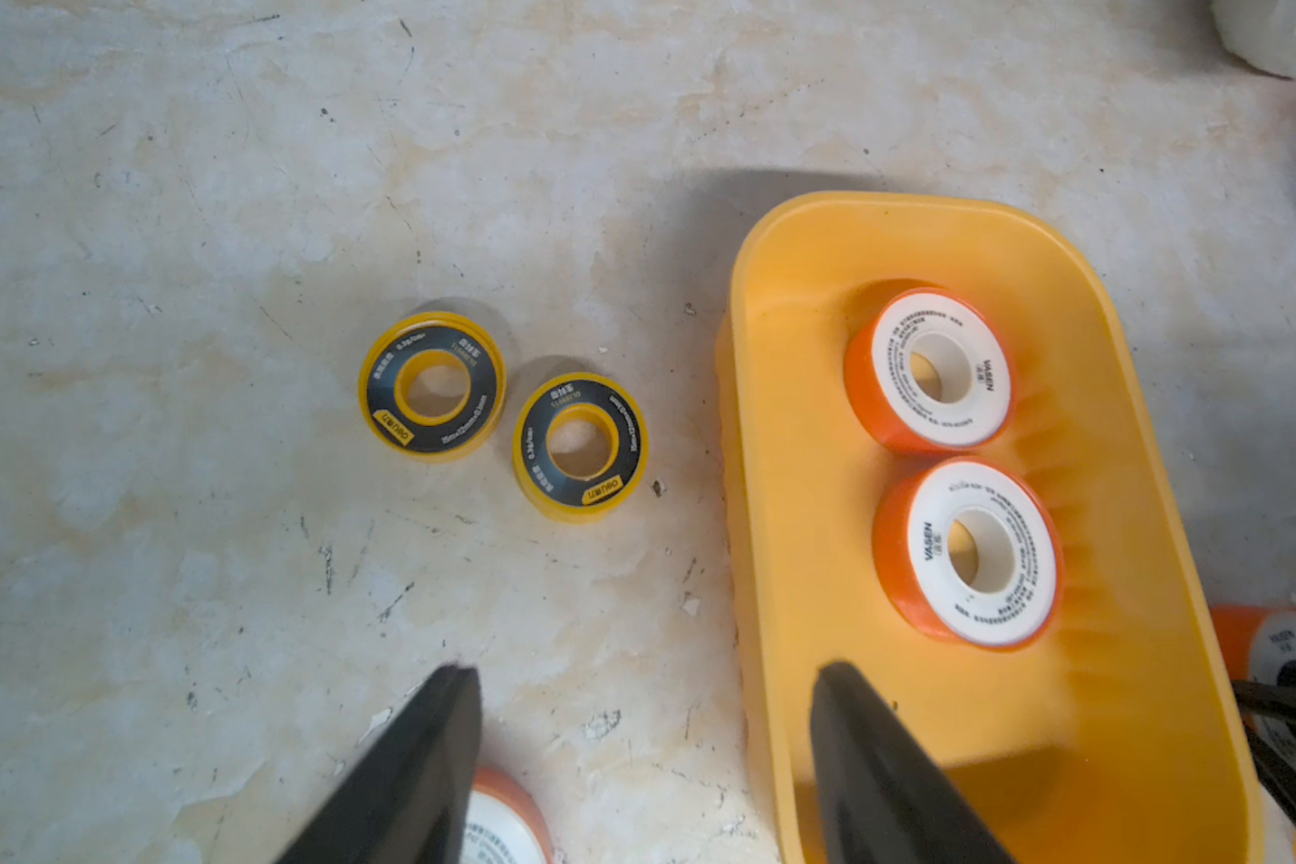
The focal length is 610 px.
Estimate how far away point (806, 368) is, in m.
0.283
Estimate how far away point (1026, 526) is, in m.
0.249
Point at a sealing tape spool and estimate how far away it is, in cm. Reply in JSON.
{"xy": [989, 604], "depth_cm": 23.7}
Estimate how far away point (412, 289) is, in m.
0.271
